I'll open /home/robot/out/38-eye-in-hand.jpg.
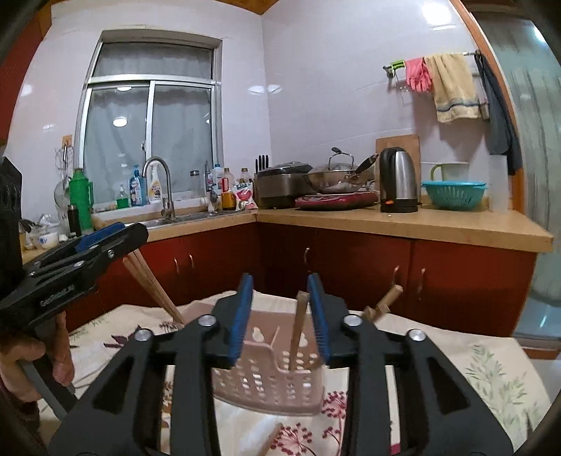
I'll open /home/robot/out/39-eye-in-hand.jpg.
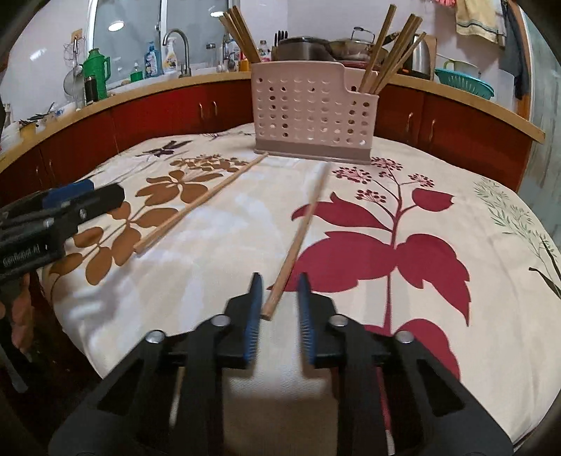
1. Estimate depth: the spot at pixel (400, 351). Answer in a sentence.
The depth is 5.8 cm.
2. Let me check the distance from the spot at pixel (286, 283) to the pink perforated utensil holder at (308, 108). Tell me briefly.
Roughly 24.4 cm in a straight line.
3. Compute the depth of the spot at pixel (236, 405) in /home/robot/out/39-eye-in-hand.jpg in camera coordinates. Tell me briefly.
Approximately 7.3 cm.
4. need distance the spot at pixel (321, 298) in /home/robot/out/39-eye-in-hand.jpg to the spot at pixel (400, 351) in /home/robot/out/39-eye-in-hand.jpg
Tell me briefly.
4.7 cm
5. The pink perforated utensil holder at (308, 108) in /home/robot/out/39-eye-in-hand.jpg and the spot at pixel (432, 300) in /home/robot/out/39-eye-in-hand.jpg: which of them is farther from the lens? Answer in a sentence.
The pink perforated utensil holder at (308, 108) in /home/robot/out/39-eye-in-hand.jpg is the farther one.
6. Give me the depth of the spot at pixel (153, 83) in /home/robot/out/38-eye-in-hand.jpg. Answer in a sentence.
The spot at pixel (153, 83) in /home/robot/out/38-eye-in-hand.jpg sits about 115.6 cm away.
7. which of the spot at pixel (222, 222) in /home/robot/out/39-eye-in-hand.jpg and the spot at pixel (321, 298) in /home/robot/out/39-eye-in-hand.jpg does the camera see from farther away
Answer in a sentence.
The spot at pixel (222, 222) in /home/robot/out/39-eye-in-hand.jpg is further.
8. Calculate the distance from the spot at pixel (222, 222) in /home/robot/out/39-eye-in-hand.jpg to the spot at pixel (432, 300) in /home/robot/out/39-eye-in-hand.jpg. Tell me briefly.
Roughly 17.9 cm.
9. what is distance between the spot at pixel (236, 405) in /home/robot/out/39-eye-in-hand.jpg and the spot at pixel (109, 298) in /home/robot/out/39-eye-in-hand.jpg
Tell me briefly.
Around 11.8 cm, point to point.
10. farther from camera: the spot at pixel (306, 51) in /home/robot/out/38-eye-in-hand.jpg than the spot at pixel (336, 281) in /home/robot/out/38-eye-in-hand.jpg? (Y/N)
Y
